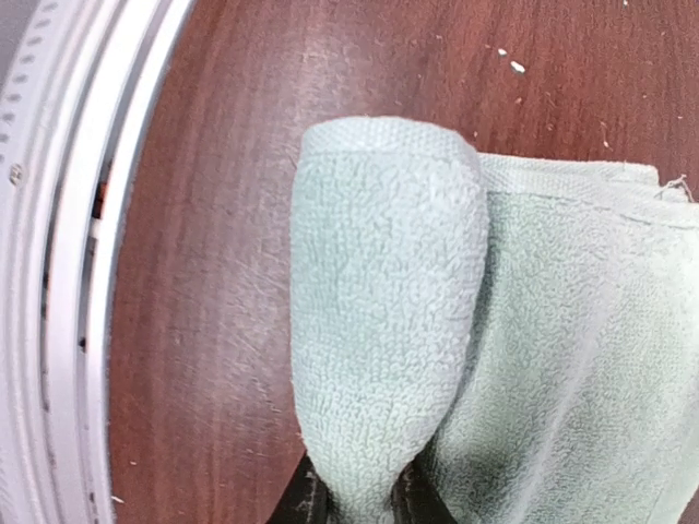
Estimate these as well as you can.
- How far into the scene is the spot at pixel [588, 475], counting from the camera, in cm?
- 10.0 cm
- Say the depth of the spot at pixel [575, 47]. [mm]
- 99 mm
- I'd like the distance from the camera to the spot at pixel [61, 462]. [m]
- 0.130 m
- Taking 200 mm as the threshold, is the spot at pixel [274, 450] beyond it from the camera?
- No
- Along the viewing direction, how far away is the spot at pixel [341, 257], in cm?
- 7.3 cm
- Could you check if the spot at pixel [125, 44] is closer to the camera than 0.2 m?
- Yes
